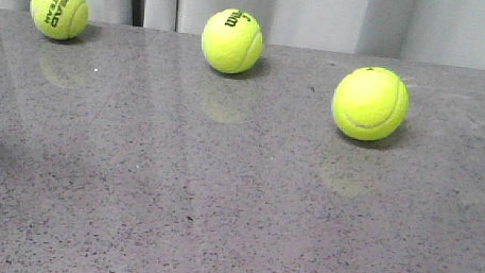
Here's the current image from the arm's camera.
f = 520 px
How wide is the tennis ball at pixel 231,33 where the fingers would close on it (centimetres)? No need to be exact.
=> 7 centimetres
